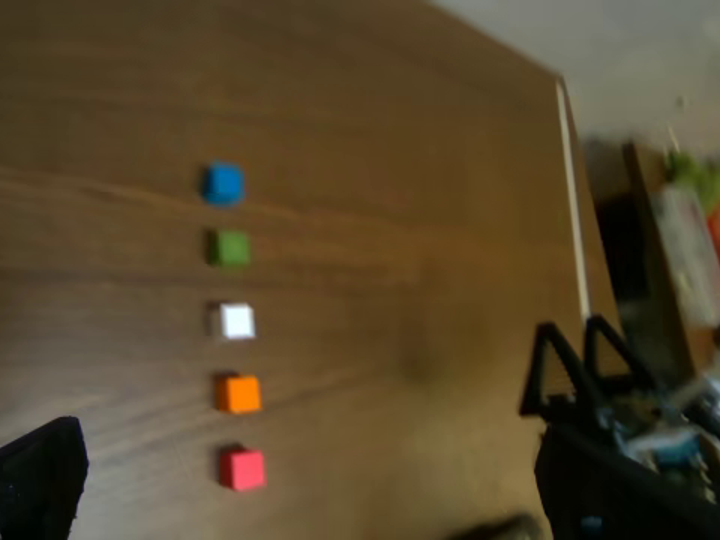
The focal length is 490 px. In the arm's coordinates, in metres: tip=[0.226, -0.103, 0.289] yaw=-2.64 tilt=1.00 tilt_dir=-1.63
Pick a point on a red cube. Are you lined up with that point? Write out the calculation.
Red cube: pixel (243, 462)
Where the gripper would land if it went straight down: (43, 429)
Offset right in the picture ≈ 0.144 m
Offset up in the picture ≈ -0.018 m
Picture right, in the arm's axes = (cos(yaw), sin(yaw)) = (cos(-2.64), sin(-2.64)) = (-0.877, -0.481)
Picture up, in the arm's axes = (-sin(yaw), cos(yaw)) = (0.481, -0.877)
Move = offset right × picture right + offset up × picture up = 0.144 × (-0.877, -0.481) + (-0.018) × (0.481, -0.877) = (-0.135, -0.053) m
New position = tip + move = (0.226, -0.103) + (-0.135, -0.053) = (0.091, -0.156) m
Length of the move = √((-0.135)² + (-0.053)²) = 0.145 m
Lined up (within 0.02 m)? 0.145 ≥ 0.02, so no
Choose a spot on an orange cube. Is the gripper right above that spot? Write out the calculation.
Orange cube: pixel (240, 392)
Where the gripper would land if it went straight down: (43, 429)
Offset right in the picture ≈ 0.138 m
Offset up in the picture ≈ 0.035 m
Picture right, in the arm's axes = (cos(yaw), sin(yaw)) = (cos(-2.64), sin(-2.64)) = (-0.877, -0.481)
Picture up, in the arm's axes = (-sin(yaw), cos(yaw)) = (0.481, -0.877)
Move = offset right × picture right + offset up × picture up = 0.138 × (-0.877, -0.481) + 0.035 × (0.481, -0.877) = (-0.104, -0.097) m
New position = tip + move = (0.226, -0.103) + (-0.104, -0.097) = (0.122, -0.200) m
Length of the move = √((-0.104)² + (-0.097)²) = 0.142 m
Lined up (within 0.02 m)? 0.142 ≥ 0.02, so no
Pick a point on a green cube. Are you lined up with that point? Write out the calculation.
Green cube: pixel (230, 246)
Where the gripper would land if it went straight down: (43, 429)
Offset right in the picture ≈ 0.113 m
Offset up in the picture ≈ 0.155 m
Picture right, in the arm's axes = (cos(yaw), sin(yaw)) = (cos(-2.64), sin(-2.64)) = (-0.877, -0.481)
Picture up, in the arm's axes = (-sin(yaw), cos(yaw)) = (0.481, -0.877)
Move = offset right × picture right + offset up × picture up = 0.113 × (-0.877, -0.481) + 0.155 × (0.481, -0.877) = (-0.025, -0.190) m
New position = tip + move = (0.226, -0.103) + (-0.025, -0.190) = (0.201, -0.293) m
Length of the move = √((-0.025)² + (-0.190)²) = 0.192 m
Lined up (within 0.02 m)? 0.192 ≥ 0.02, so no
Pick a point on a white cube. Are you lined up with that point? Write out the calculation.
White cube: pixel (236, 315)
Where the gripper would land if it went straight down: (43, 429)
Offset right in the picture ≈ 0.126 m
Offset up in the picture ≈ 0.096 m
Picture right, in the arm's axes = (cos(yaw), sin(yaw)) = (cos(-2.64), sin(-2.64)) = (-0.877, -0.481)
Picture up, in the arm's axes = (-sin(yaw), cos(yaw)) = (0.481, -0.877)
Move = offset right × picture right + offset up × picture up = 0.126 × (-0.877, -0.481) + 0.096 × (0.481, -0.877) = (-0.064, -0.145) m
New position = tip + move = (0.226, -0.103) + (-0.064, -0.145) = (0.162, -0.248) m
Length of the move = √((-0.064)² + (-0.145)²) = 0.158 m
Lined up (within 0.02 m)? 0.158 ≥ 0.02, so no
